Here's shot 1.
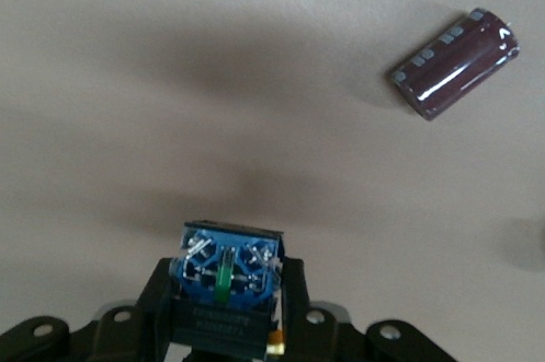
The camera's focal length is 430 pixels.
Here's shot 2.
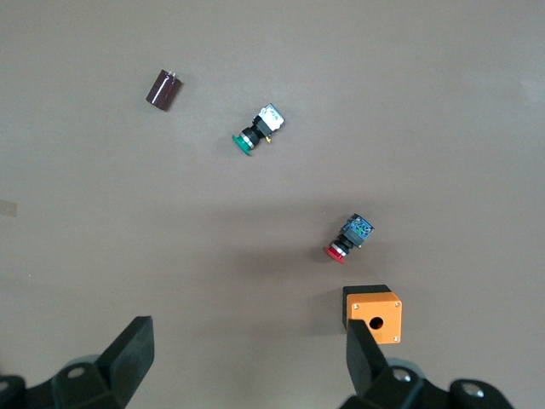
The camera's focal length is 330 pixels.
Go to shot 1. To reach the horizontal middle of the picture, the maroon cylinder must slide left.
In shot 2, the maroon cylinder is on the left.
